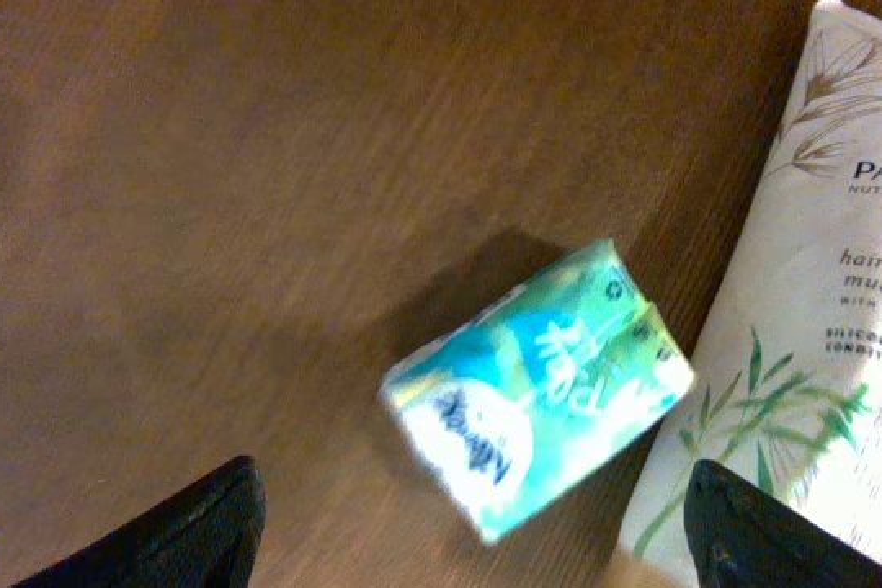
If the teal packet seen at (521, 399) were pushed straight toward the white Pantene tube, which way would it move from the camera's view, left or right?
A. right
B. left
A
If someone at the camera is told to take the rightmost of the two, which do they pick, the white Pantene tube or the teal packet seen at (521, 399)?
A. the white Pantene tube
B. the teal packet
A
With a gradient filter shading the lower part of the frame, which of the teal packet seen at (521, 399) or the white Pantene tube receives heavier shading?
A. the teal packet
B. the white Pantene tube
A
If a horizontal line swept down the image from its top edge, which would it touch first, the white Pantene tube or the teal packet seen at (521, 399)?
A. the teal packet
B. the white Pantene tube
B
